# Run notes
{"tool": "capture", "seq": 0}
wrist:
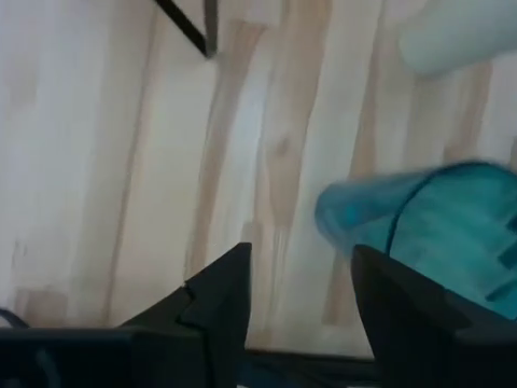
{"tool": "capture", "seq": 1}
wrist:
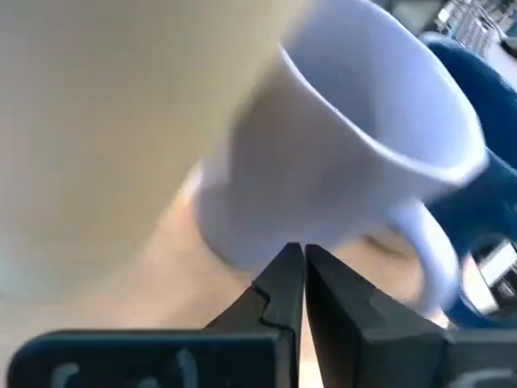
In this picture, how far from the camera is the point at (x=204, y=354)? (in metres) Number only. 0.035
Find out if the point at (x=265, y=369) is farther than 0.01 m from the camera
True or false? True
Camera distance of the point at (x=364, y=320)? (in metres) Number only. 0.060
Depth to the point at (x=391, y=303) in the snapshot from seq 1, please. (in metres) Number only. 0.066
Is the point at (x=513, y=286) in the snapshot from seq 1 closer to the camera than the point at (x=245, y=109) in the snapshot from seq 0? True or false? False
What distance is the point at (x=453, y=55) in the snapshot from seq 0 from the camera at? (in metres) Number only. 0.265
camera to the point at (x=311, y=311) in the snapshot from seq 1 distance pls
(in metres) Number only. 0.090
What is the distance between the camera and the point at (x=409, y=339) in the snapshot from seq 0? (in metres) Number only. 0.069
